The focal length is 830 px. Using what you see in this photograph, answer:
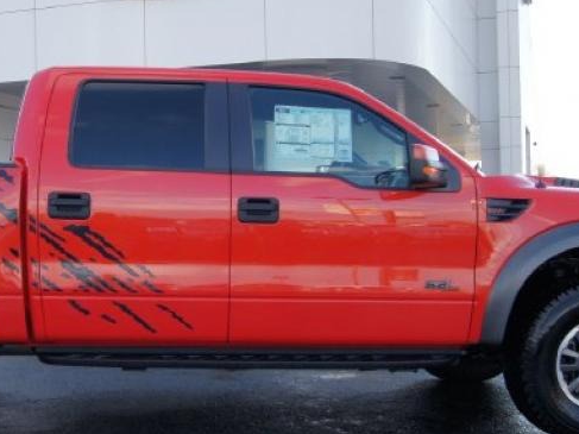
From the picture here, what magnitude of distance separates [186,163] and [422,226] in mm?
1322

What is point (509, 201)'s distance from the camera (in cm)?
477

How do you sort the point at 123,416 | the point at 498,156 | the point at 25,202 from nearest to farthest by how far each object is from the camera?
the point at 25,202, the point at 123,416, the point at 498,156

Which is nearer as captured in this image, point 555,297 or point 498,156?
point 555,297

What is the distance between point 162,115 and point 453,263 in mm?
1785

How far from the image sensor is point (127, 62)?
14.9 m

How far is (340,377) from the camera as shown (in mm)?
6792

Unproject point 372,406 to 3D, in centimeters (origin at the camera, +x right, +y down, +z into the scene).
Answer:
(56, 130, 585)

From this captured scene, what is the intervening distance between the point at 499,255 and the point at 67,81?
102 inches

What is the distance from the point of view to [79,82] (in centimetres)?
458

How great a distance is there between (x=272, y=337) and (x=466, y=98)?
748 inches

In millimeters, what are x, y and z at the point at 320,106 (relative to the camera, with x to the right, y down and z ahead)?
(169, -628, 4774)

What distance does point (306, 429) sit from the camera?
16.9 feet

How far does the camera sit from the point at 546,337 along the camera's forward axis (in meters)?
4.79

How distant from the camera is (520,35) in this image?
2560 centimetres

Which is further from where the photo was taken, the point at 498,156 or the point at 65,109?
the point at 498,156

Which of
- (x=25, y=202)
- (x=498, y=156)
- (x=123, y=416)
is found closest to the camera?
(x=25, y=202)

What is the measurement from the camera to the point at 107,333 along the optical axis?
14.3 feet

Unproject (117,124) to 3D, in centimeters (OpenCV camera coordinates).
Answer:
(-96, -52, 452)

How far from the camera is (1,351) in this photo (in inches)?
175

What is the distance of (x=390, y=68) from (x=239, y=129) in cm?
1089

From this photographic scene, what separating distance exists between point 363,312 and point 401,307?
0.21 metres
